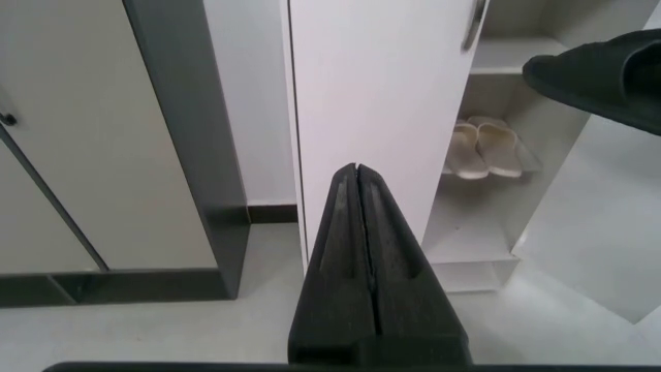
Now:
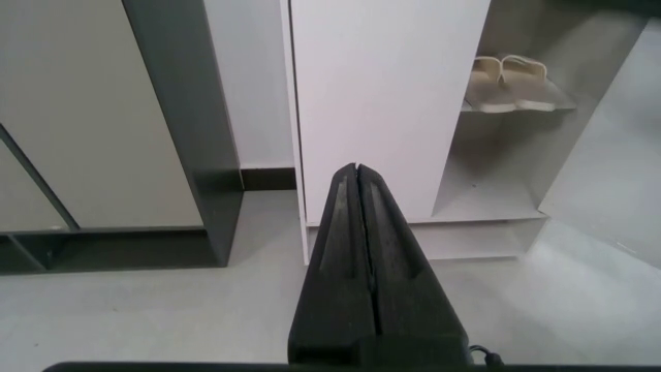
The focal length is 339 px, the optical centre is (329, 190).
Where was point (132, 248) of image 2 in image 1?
[152, 282]
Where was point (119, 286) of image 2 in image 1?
[141, 317]
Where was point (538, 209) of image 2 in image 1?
[511, 252]
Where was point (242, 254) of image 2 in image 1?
[250, 287]
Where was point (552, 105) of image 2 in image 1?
[519, 172]
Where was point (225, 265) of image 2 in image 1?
[235, 297]
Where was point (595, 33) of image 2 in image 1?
[555, 112]
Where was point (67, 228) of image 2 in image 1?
[98, 270]
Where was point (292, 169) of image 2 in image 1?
[295, 205]
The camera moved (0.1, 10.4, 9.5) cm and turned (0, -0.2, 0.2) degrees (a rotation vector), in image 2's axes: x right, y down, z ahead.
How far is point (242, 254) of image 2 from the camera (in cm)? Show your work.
Match in image 1: (250, 287)
Lens distortion: small
Corrected for the turn = (250, 287) rotated by (0, 0.2, -0.2) degrees = (252, 287)
Parallax in y = 287 - 254 = 33 px
Pixels from centre = 287 - 190 = 97 px
Depth = (focal length * move down - pixels from centre * move ahead) / parallax = (339 * 10.4 - 97 * 9.5) / 33 = (3525.6 - 921.5) / 33 = 2604.1 / 33 = 78.9 cm
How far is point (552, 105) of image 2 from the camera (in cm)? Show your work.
Match in image 1: (519, 172)
Lens distortion: small
Corrected for the turn = (519, 172) rotated by (0, 0.2, -0.2) degrees = (520, 171)
Parallax in y = 171 - 105 = 66 px
Pixels from centre = 171 - 190 = -19 px
Depth = (focal length * move down - pixels from centre * move ahead) / parallax = (339 * 10.4 - (-19) * 9.5) / 66 = (3525.6 - (-180.5)) / 66 = 3706.1 / 66 = 56.2 cm
